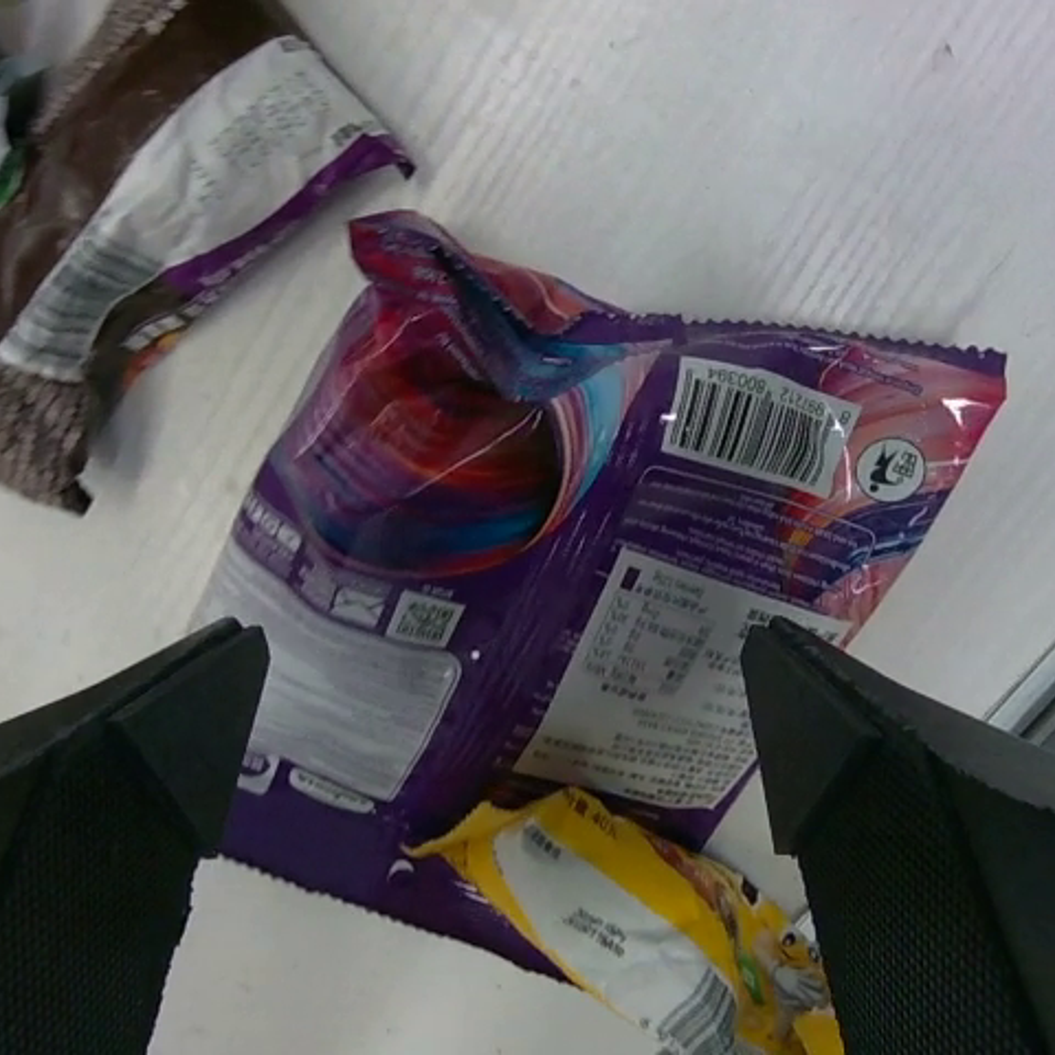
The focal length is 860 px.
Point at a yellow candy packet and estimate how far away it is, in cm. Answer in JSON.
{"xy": [656, 928], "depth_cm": 17.7}
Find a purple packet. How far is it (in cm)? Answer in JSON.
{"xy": [535, 500], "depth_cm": 14.8}
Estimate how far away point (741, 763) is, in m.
0.184
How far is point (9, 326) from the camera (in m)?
0.151
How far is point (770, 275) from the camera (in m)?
0.168
